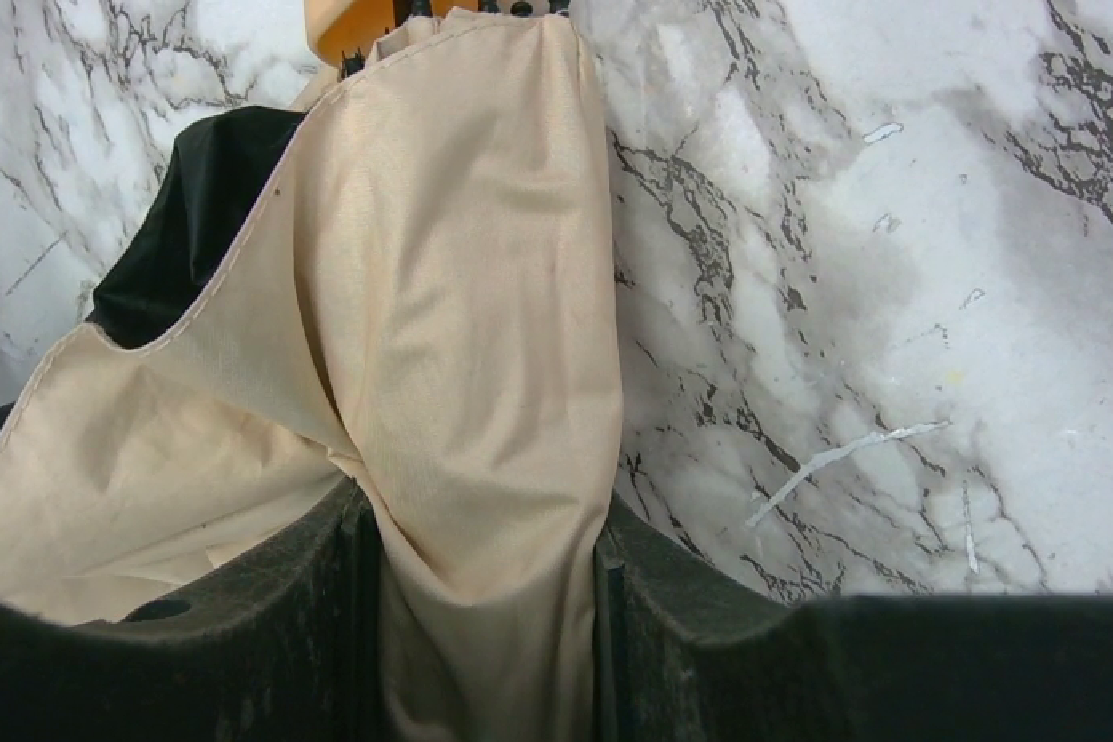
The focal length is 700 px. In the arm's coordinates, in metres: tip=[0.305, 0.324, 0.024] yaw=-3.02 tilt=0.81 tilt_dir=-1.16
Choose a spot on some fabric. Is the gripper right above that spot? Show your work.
Fabric: at (386, 351)
Where the gripper would land: (506, 461)
Offset right in the image ≈ 0.000 m
Offset up in the image ≈ 0.029 m
Image right, in the arm's axes = (cos(yaw), sin(yaw)) = (cos(-3.02), sin(-3.02)) = (-0.993, -0.121)
Image up, in the arm's axes = (-sin(yaw), cos(yaw)) = (0.121, -0.993)
Move = offset right × image right + offset up × image up = 0.000 × (-0.993, -0.121) + 0.029 × (0.121, -0.993) = (0.004, -0.029) m
New position = tip + move = (0.305, 0.324) + (0.004, -0.029) = (0.309, 0.295) m
Length of the move = √(0.004² + (-0.029)²) = 0.029 m
Lined up (within 0.02 m)? 0.029 ≥ 0.02, so no
